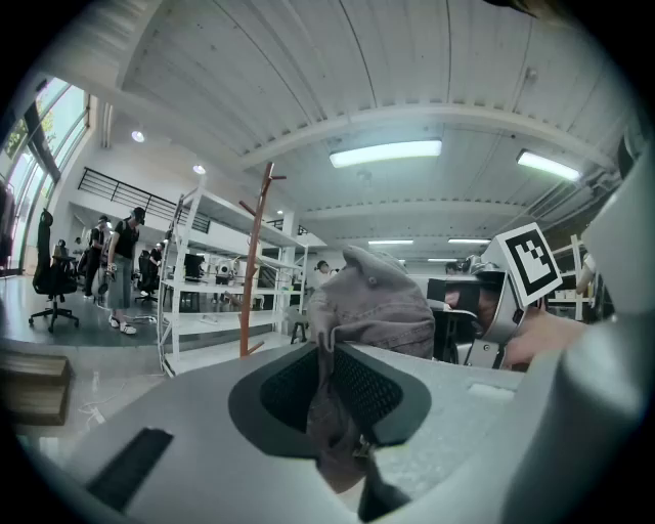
Is the point at (x=451, y=207) or is the point at (x=366, y=143) the farther one from the camera? -> The point at (x=451, y=207)
distance from camera to the point at (x=278, y=189)? -> 2.82 m
Is the distance from the camera to the point at (x=446, y=199) greater than the distance to the point at (x=226, y=353)? True or false? -> True
When you look at this picture and think about how far things are from the camera, which would you say is nearer, the point at (x=431, y=135) or the point at (x=370, y=221)? -> The point at (x=431, y=135)
